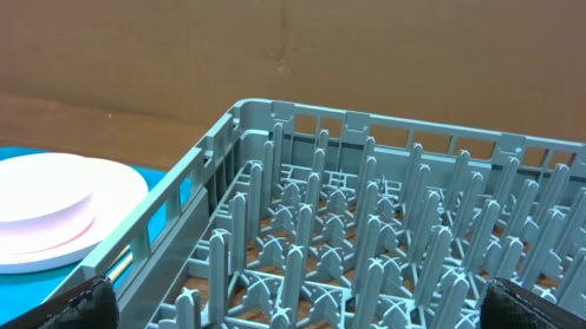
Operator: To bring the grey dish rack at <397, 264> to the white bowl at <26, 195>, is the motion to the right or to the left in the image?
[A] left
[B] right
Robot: [A]
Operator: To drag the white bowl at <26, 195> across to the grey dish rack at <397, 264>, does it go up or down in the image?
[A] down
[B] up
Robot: [A]
